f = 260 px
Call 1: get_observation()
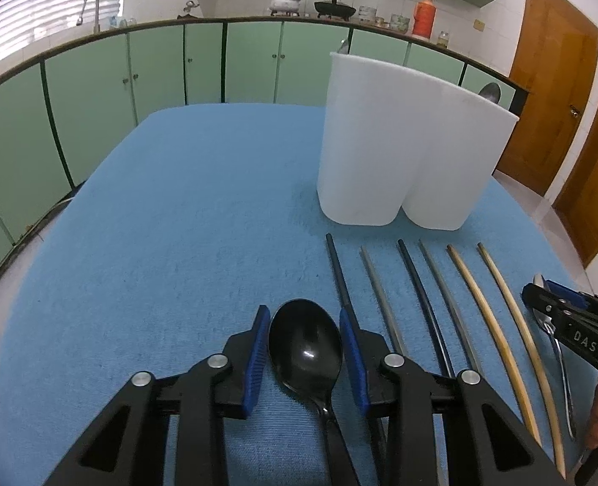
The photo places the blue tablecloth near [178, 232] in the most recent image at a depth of 172 millimetres.
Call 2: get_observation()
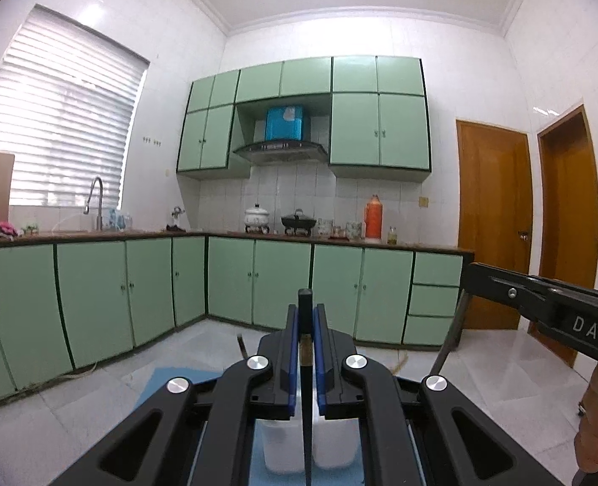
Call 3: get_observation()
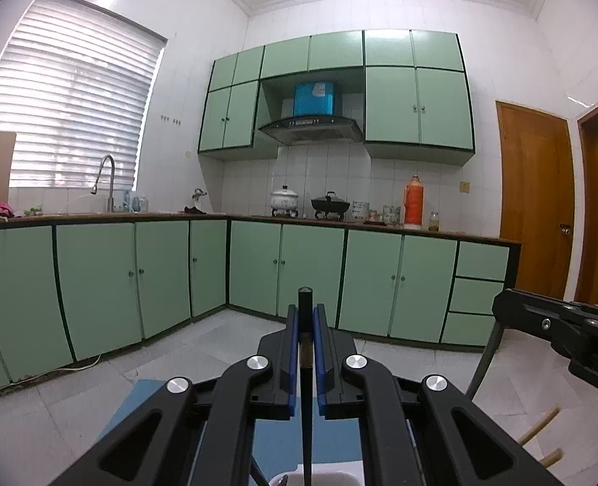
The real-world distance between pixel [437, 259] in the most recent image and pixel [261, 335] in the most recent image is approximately 1251 millimetres.
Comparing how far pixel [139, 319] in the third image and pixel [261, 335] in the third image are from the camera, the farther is pixel [261, 335] in the third image.
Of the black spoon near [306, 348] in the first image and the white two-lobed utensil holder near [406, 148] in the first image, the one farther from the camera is the white two-lobed utensil holder.
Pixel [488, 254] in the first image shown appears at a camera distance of 193 millimetres.
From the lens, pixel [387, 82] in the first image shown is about 120 millimetres away.
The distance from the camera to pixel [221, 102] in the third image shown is 2098 millimetres.
